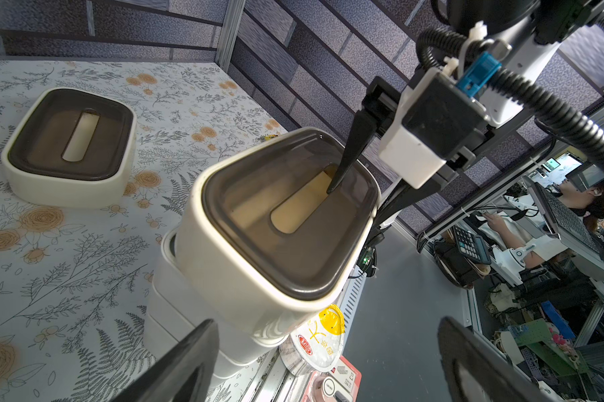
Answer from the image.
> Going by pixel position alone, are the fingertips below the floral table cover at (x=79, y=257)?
Yes.
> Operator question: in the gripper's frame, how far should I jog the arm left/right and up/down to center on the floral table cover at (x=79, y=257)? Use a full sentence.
The gripper should go 34.8 centimeters to the left and 12.5 centimeters down.
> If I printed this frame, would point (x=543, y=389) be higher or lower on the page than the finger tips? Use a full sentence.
Point (x=543, y=389) is lower in the frame.
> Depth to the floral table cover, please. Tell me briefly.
I'd say 32.0 centimeters.
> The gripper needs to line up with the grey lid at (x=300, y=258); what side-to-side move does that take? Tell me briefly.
Just about 1.6 centimeters to the left.
